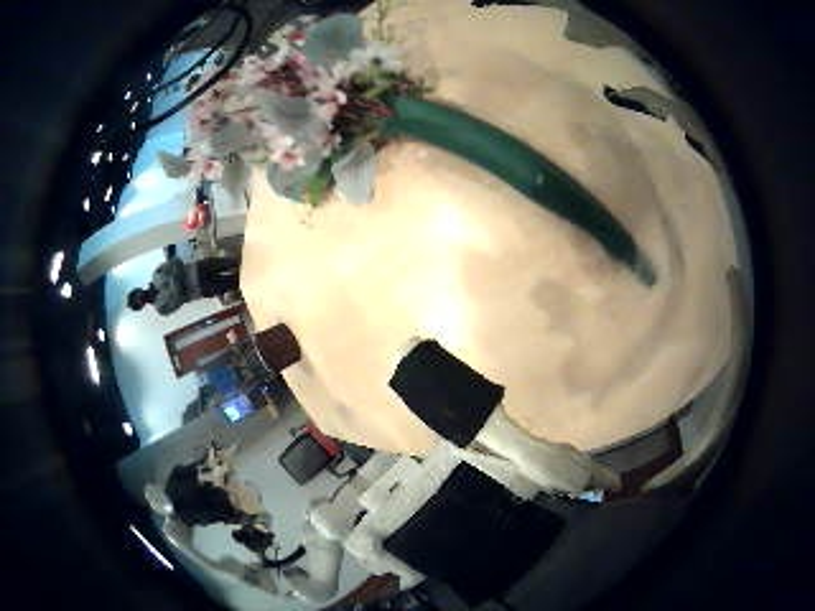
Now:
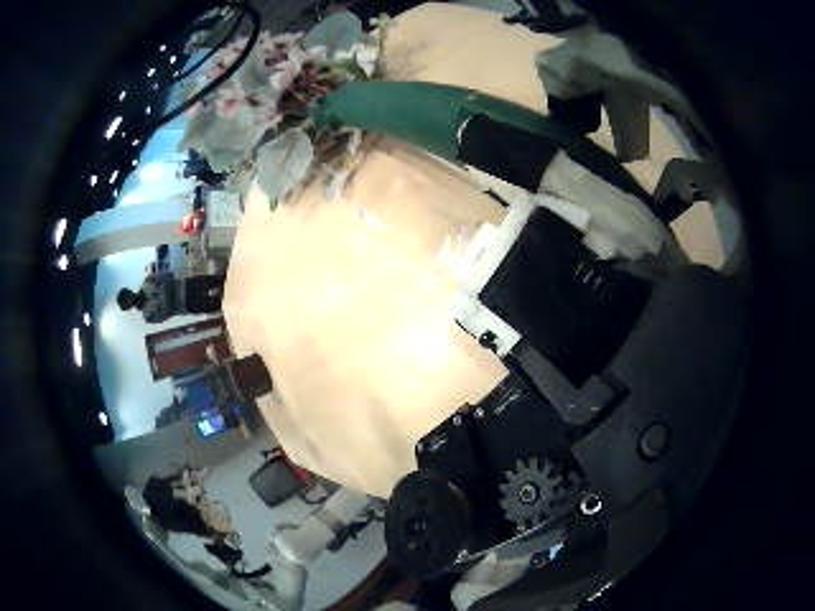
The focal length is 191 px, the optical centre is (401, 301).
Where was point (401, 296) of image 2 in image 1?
[443, 226]
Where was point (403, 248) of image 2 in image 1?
[442, 177]
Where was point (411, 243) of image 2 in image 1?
[450, 171]
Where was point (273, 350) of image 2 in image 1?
[300, 318]
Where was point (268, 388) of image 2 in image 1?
[296, 357]
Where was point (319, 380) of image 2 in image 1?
[352, 337]
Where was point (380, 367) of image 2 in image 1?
[422, 308]
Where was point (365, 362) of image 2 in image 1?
[404, 306]
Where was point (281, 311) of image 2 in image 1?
[306, 272]
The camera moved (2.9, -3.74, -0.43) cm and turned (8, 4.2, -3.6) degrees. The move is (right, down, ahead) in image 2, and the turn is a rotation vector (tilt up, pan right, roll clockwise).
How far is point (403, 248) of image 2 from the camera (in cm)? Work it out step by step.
Match in image 1: (442, 177)
Lens distortion: too large to triangulate
Estimated depth ≈ 17.0 cm
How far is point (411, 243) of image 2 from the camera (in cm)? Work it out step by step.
Match in image 1: (450, 171)
Lens distortion: too large to triangulate
Estimated depth ≈ 16.5 cm
